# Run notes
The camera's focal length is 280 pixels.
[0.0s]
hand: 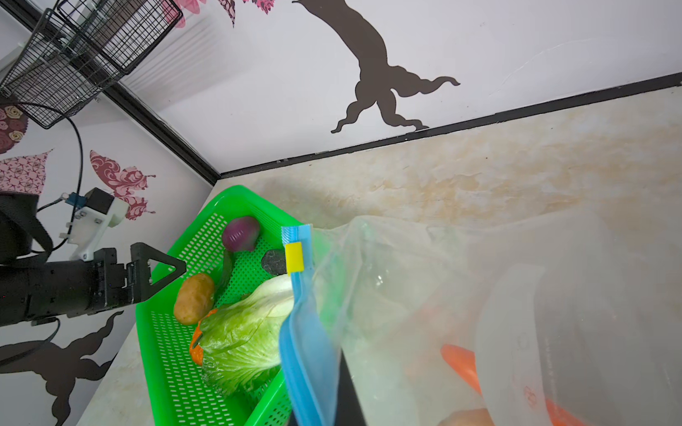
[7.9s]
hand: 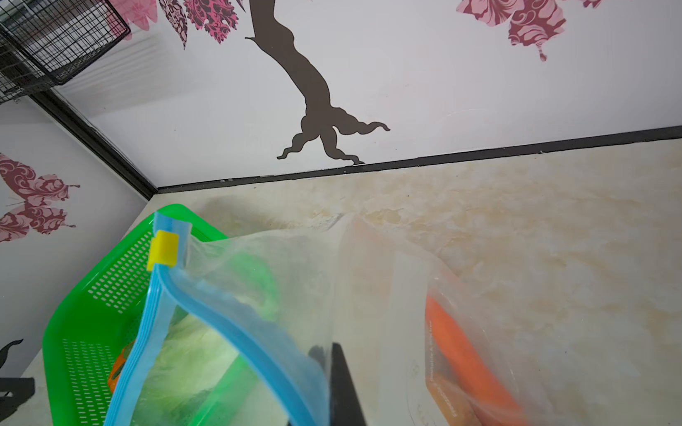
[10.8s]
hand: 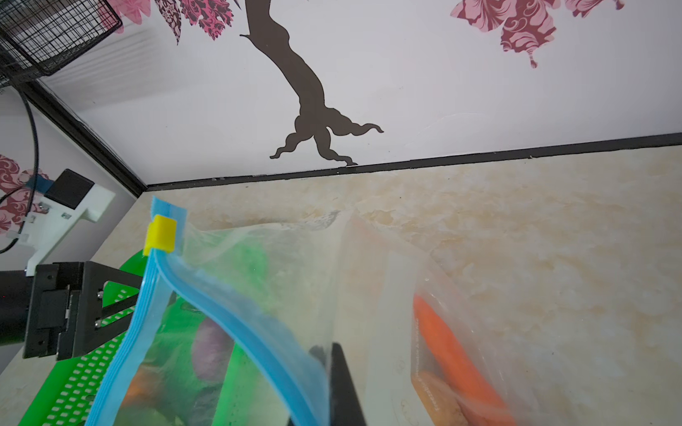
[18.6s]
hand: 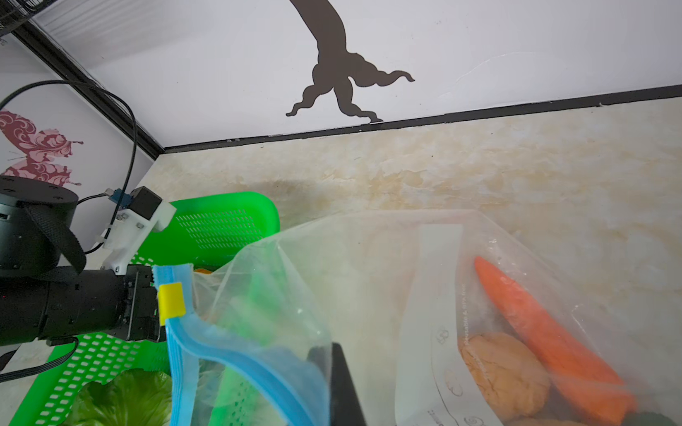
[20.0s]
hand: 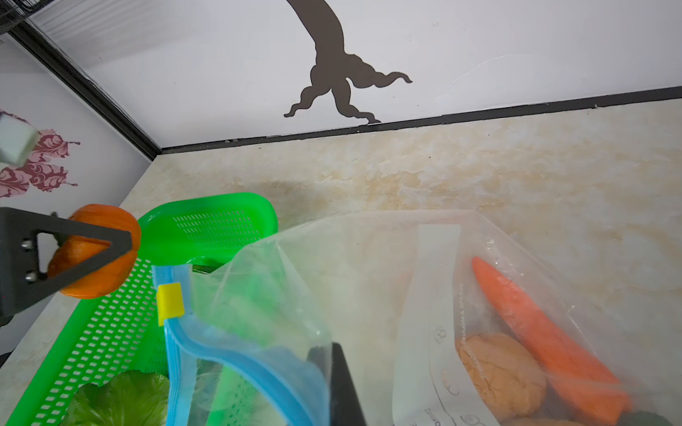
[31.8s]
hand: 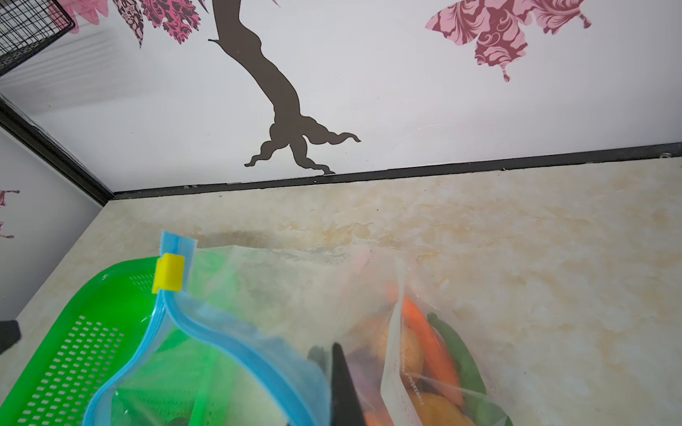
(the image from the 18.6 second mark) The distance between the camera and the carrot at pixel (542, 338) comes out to 23.5 centimetres.
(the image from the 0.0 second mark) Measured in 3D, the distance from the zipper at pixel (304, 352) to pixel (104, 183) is 77.3 centimetres.
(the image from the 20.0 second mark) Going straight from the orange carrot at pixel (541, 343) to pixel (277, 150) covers 47.0 centimetres.
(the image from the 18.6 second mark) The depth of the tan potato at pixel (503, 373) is 21.2 centimetres.
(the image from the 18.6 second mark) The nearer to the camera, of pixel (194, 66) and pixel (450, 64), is pixel (450, 64).
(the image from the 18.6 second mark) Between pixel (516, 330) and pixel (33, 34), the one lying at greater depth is pixel (33, 34).
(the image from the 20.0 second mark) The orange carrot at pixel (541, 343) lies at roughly 23.4 centimetres from the camera.
